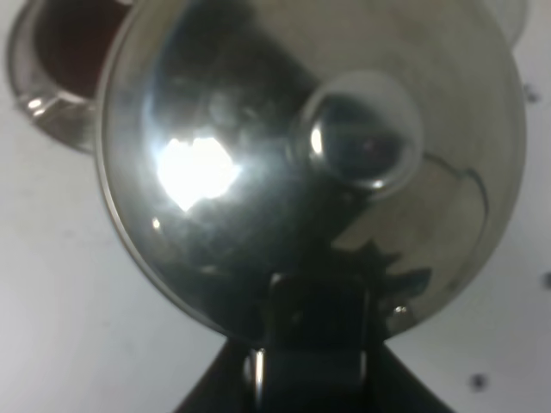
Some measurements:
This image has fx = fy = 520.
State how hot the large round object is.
Can't tell from the photo.
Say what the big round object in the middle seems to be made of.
It seems to be made of shiny, polished metal.
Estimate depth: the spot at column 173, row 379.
Its depth is about 24.1 centimetres.
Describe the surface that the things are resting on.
They are on a pale, whitish surface with a few dark spots.
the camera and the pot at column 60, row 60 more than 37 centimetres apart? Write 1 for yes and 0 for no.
0
